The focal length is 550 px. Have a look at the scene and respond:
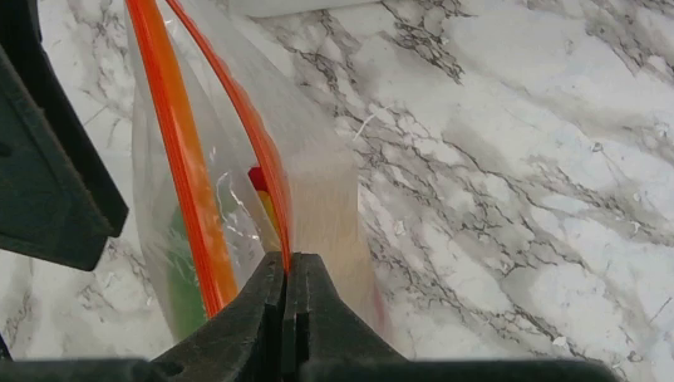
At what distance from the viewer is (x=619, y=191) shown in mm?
365

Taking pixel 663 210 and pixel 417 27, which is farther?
pixel 417 27

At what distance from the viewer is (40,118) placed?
135mm

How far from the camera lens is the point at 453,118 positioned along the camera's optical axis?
39.2 centimetres

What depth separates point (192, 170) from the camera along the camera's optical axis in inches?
5.95

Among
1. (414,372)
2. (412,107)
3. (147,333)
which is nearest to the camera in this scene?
(414,372)

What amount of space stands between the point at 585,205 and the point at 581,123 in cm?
5.9

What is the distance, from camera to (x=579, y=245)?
1.173 feet

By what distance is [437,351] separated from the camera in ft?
1.140

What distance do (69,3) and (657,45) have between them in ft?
1.532

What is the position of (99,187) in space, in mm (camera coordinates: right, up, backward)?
(-90, 1, -202)

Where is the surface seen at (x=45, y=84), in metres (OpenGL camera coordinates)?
(-0.107, 0.039, -0.195)

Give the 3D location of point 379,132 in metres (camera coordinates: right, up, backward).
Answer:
(0.030, 0.042, -0.395)

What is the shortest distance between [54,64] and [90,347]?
9.24 inches

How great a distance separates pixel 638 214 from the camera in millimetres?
359

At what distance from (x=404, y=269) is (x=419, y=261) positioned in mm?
11

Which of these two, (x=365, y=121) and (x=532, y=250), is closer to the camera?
(x=532, y=250)

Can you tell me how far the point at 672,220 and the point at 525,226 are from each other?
92 millimetres

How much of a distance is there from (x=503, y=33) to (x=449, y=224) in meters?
0.152

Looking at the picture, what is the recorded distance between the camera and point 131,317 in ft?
1.227

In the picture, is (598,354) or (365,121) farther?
(365,121)

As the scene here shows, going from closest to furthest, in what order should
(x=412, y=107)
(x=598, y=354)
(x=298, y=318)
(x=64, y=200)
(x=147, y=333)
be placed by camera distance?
(x=298, y=318) → (x=64, y=200) → (x=598, y=354) → (x=147, y=333) → (x=412, y=107)

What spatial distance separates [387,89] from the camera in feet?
1.327
